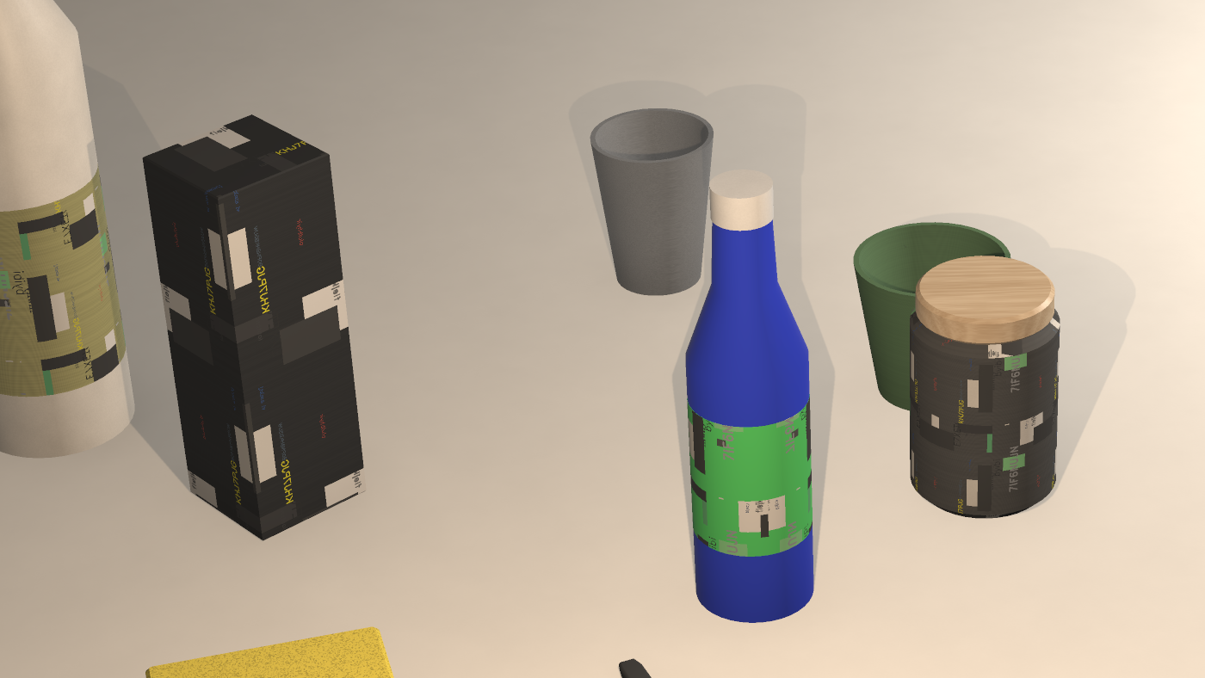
- Estimate the camera's range to the cup near [654, 195].
- around 1.76 meters
- Estimate how far from the lens the box near [256, 323] is.
- around 1.53 meters
- Guess how far the bottle near [749, 420] is from the lens.
- around 1.44 meters
- Do you think the spot at [228, 443] or the spot at [1023, 40] is closer to the camera?
- the spot at [228, 443]
